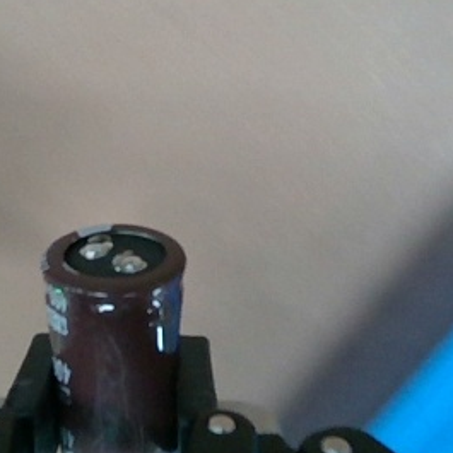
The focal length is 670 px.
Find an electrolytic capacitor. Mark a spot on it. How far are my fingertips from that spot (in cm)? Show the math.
Where the fingertips would meet: at (119, 398), depth ≈ 16.4 cm
Electrolytic capacitor: at (110, 387), depth ≈ 13.0 cm
Forward = object depth - fingertip depth = 13.0 - 16.4 = -3.4 cm
Right of the fingertips ≈ 0.0 cm
Down from the fingertips ≈ -1.5 cm
Distance = √(forward² + right² + down²) = √((-3.4)² + 0.0² + (-1.5)²) = 3.7 cm
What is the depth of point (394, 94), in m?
0.23
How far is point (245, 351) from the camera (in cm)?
25.9
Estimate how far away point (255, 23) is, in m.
0.23
